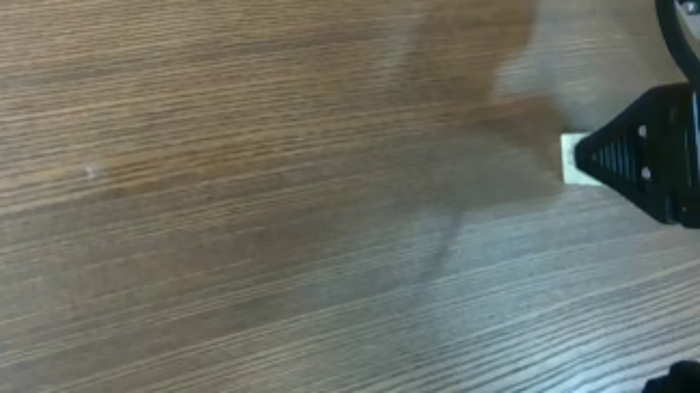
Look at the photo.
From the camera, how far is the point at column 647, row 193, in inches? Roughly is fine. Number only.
14
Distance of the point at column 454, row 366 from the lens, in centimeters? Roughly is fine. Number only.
40
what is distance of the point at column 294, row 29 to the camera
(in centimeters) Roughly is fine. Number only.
35
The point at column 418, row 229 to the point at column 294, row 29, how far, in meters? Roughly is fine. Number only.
0.13
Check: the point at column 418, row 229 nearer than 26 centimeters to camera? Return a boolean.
false
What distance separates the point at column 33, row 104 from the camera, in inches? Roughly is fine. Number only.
12
